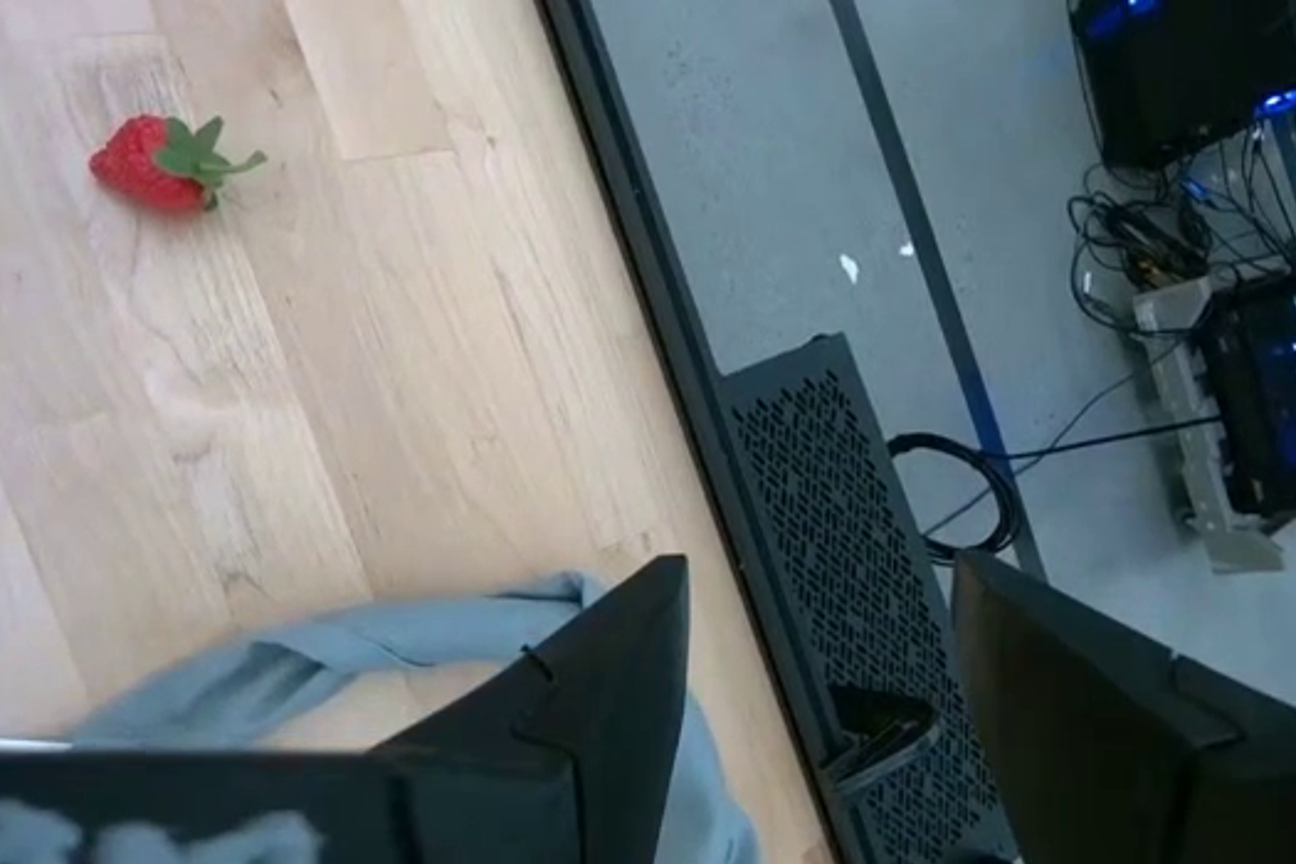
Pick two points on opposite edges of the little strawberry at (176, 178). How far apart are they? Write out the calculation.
Real span ≈ 3.2 cm
Edges: (175, 211), (179, 120)
Span in pixels = √((179 - 175)² + (211 - 120)²) = 91 px
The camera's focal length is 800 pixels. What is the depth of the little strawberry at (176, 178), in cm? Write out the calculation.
Distance = focal length · real span / span in pixels = 800 · 3.2 / 91 = 28.1 cm
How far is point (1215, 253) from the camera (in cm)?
220.7
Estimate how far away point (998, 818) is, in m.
0.856
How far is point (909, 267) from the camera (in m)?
1.735
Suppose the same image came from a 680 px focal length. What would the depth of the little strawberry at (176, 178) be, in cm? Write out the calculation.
Distance = focal length · real span / span in pixels = 680 · 3.2 / 91 = 23.9 cm
